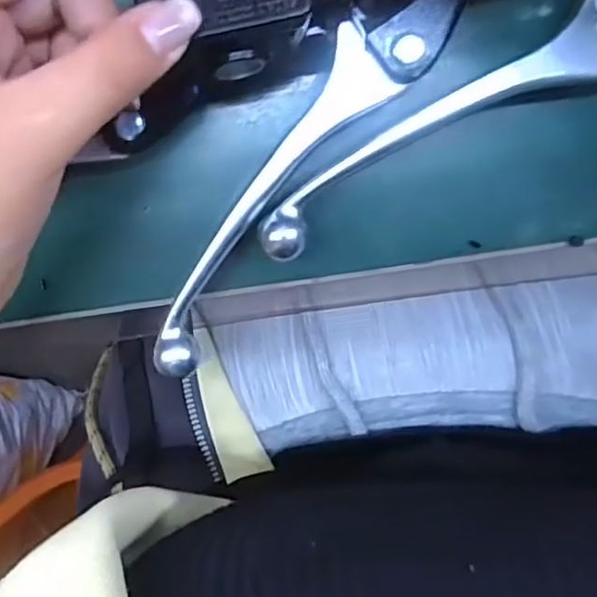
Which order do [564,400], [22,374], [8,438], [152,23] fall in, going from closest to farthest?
[152,23] < [564,400] < [8,438] < [22,374]

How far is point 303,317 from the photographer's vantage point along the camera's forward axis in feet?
1.001

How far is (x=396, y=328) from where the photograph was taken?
293mm

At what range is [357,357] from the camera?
28.8cm

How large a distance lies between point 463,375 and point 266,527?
0.346 ft

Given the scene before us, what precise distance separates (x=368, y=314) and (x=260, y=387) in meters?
0.061

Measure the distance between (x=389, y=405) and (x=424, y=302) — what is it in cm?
5.2

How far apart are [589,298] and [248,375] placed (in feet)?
0.518

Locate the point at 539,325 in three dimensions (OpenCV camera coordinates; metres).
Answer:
(0.099, 0.009, 0.291)

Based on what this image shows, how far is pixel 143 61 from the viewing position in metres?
0.158

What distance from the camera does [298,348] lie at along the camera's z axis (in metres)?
0.298

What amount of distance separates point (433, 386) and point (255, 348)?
8.3 cm

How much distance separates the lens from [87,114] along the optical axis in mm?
153

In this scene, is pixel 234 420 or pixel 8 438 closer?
pixel 234 420

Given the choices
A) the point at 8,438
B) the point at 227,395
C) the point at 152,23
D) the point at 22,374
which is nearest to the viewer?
the point at 152,23

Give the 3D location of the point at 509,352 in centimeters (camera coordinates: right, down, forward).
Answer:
(8.5, 2.0, 28.4)

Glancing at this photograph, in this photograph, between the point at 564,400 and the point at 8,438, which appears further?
the point at 8,438

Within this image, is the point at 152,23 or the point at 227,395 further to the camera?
the point at 227,395

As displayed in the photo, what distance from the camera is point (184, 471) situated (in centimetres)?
31.4

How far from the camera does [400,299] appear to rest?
0.305 m

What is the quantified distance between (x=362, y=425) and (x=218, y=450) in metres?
0.070

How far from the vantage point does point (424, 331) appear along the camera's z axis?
0.291 m

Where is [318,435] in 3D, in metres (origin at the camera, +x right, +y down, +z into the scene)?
(0.006, 0.058, 0.291)
